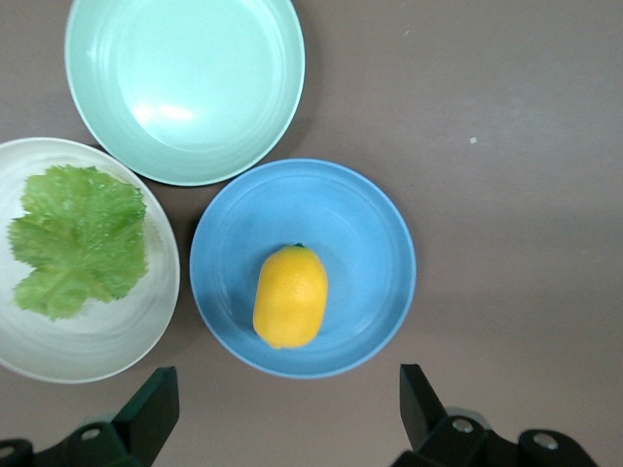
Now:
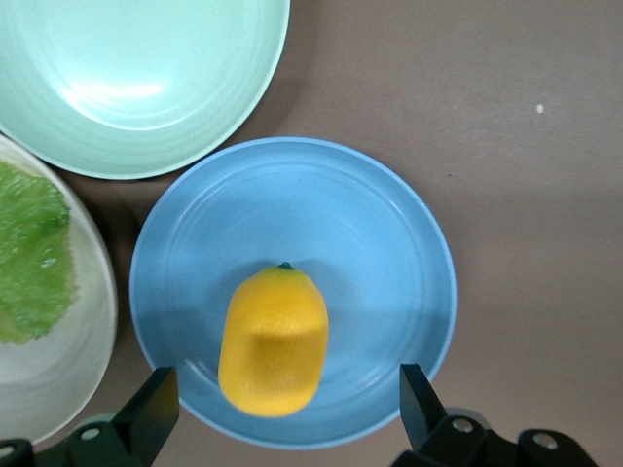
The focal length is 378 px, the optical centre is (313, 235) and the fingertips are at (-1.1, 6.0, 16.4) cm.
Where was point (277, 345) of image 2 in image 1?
[293, 296]
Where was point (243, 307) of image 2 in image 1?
[271, 271]
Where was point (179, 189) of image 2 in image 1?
[226, 193]
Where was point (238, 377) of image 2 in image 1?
[266, 318]
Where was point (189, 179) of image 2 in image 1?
[233, 186]
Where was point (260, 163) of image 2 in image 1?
[281, 176]
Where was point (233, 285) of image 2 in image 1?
[262, 259]
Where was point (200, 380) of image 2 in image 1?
[236, 331]
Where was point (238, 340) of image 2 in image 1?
[267, 292]
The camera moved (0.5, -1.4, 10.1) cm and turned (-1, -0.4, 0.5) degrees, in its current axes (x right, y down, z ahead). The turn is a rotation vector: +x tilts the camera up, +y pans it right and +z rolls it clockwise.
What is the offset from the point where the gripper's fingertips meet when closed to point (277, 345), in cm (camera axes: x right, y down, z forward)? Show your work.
Match in image 1: (293, 296)
Lens distortion: small
Corrected for the turn = (293, 296) rotated by (1, 0.4, -0.5) degrees = (296, 289)
Shift in y = 289 - 345 = -56 px
Pixels from centre = 289 - 235 = 54 px
Depth = (focal length × move down - pixels from centre × move ahead) / shift = (378 × (-1.4) - 54 × 10.1) / (-56) = (-529.2 - 545.4) / (-56) = -1074.6 / (-56) = 19.2 cm
Right of the camera = (x - centre x) × depth / focal length = (277 - 313) × 19.2 / 378 = -1.8 cm
Down from the camera = (y - centre y) × depth / focal length = (345 - 235) × 19.2 / 378 = 5.6 cm
Offset = (right, down, depth) - fingertips = (-1.8, 5.6, 19.2) - (-1.1, 6.0, 16.4) = (-0.7, -0.4, 2.8) cm
Would the fingertips close on that exact spot? no
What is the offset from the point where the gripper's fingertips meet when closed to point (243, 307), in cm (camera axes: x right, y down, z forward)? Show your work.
Match in image 1: (271, 271)
Lens distortion: small
Corrected for the turn = (271, 271) rotated by (1, 0.4, -0.5) degrees = (274, 265)
Shift in y = 265 - 307 = -42 px
Pixels from centre = 265 - 235 = 30 px
Depth = (focal length × move down - pixels from centre × move ahead) / shift = (378 × (-1.4) - 30 × 10.1) / (-42) = (-529.2 - 303) / (-42) = -832.2 / (-42) = 19.8 cm
Right of the camera = (x - centre x) × depth / focal length = (243 - 313) × 19.8 / 378 = -3.7 cm
Down from the camera = (y - centre y) × depth / focal length = (307 - 235) × 19.8 / 378 = 3.8 cm
Offset = (right, down, depth) - fingertips = (-3.7, 3.8, 19.8) - (-1.1, 6.0, 16.4) = (-2.6, -2.2, 3.4) cm
Would the fingertips close on that exact spot? no
